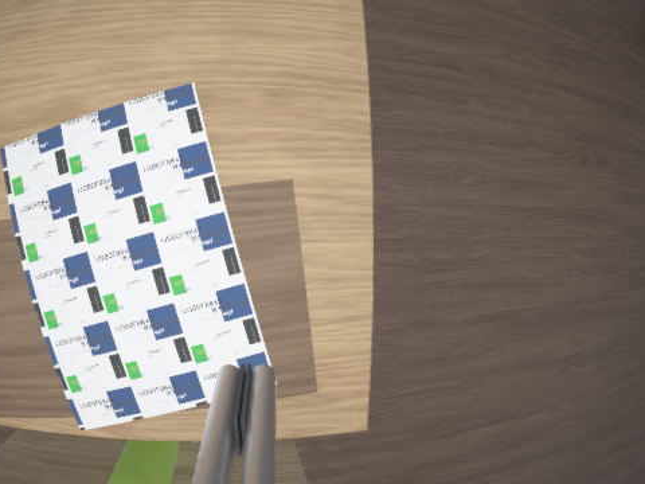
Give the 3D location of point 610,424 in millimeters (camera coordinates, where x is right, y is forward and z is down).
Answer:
(1512, 1558, 923)

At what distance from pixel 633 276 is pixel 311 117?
1948mm

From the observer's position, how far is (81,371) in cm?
32.2

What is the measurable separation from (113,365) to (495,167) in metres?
1.343

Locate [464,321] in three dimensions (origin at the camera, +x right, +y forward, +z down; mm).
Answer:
(492, 1310, 273)

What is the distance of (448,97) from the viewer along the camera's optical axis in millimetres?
1282

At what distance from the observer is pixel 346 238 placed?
379 millimetres

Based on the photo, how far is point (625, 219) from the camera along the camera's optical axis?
59.78 inches

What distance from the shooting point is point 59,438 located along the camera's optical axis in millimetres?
801

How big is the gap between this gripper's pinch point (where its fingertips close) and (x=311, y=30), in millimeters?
362

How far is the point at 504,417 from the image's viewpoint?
137.4cm

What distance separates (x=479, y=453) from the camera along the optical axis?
4.444 feet

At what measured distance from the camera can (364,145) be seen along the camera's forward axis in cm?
38.2

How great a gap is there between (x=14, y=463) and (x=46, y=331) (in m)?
0.704

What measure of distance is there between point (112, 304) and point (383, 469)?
4.163 feet

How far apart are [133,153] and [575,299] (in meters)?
1.689

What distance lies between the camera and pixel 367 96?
15.03 inches

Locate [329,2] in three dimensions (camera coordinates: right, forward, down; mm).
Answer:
(13, 372, -252)

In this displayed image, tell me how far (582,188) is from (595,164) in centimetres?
15.8
